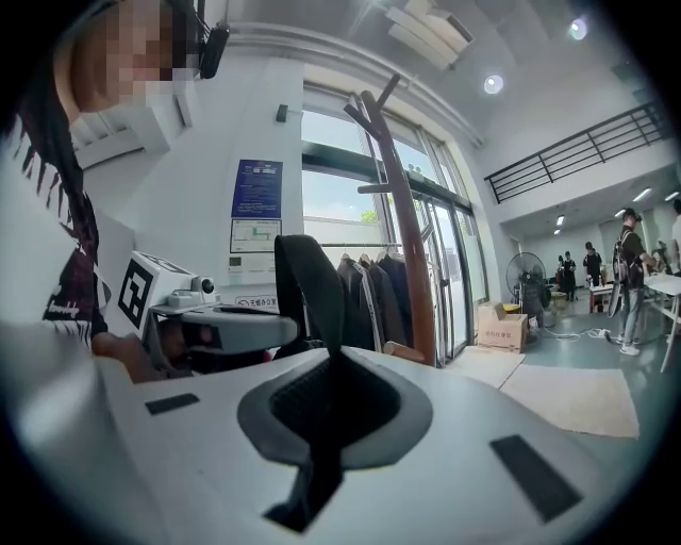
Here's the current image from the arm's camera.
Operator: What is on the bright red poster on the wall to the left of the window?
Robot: The poster is blue, not red.
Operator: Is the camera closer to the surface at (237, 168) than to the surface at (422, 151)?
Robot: Yes.
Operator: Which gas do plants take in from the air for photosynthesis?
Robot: Carbon dioxide
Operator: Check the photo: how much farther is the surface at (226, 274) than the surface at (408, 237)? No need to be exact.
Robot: 0.54 m.
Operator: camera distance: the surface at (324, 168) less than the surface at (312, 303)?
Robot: No.
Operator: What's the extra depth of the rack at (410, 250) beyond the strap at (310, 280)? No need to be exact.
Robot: 0.12 m.
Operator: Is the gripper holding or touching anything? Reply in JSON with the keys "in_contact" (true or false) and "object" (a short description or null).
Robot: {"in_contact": true, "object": "black strap"}
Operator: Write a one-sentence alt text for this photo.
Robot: A fisheye view of a bright room with a wooden coat stand, clothes hanging by tall windows, and people standing in the background.
